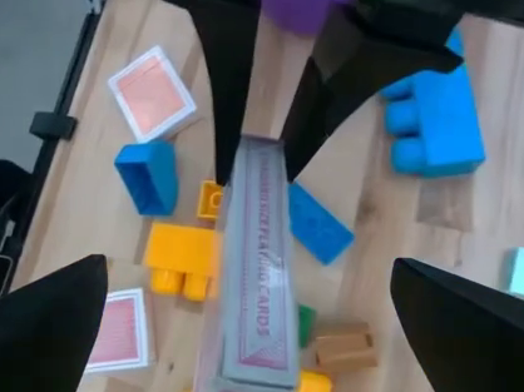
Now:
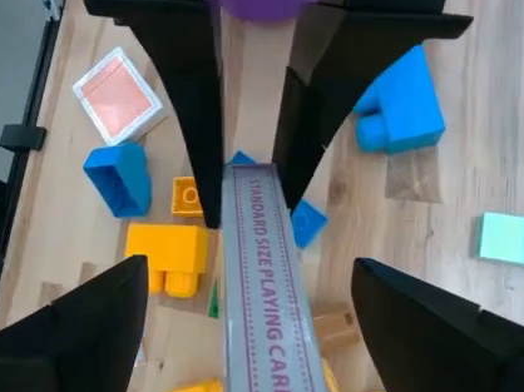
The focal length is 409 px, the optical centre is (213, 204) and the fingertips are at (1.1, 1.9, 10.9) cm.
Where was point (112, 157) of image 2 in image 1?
[143, 154]
